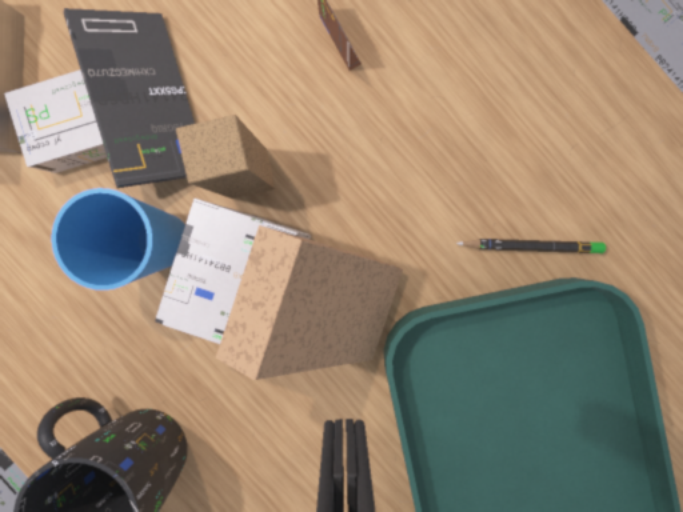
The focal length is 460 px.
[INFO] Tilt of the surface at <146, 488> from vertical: 1°
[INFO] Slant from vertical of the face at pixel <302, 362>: 29°
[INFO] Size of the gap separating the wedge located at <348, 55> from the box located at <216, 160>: 9.4 centimeters
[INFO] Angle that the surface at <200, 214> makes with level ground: 0°
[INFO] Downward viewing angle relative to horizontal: 88°
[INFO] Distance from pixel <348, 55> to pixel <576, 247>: 23.8 centimeters
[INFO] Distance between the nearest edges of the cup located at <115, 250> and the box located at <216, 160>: 3.6 centimeters
